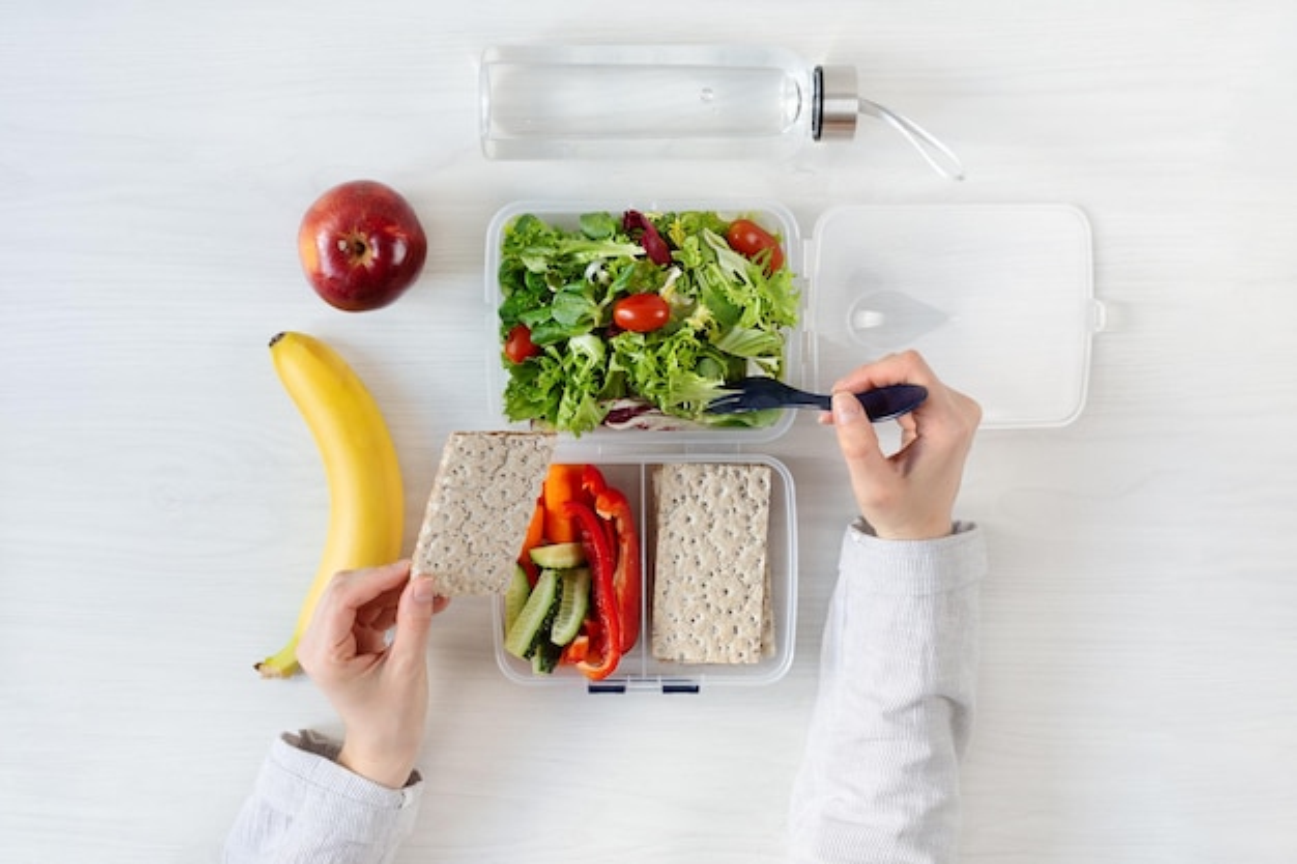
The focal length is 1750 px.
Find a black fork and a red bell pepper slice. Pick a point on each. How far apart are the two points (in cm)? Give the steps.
Black fork: at (800, 398), depth ≈ 97.9 cm
Red bell pepper slice: at (599, 593), depth ≈ 101.4 cm
Gap in the image plane ≈ 16.0 cm
Depth gap = 101.4 − 97.9 = 3.5 cm
Total distance = √(gap in the image plane² + depth gap²) = √(16.0² + 3.5²) = 16.4 cm
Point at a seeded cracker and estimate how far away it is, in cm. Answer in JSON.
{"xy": [711, 562], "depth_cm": 102.0}
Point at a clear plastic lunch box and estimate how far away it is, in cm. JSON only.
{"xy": [854, 318], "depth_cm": 105.3}
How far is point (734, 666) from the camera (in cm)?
105.1
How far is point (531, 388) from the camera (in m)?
1.010
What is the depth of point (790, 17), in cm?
105.7
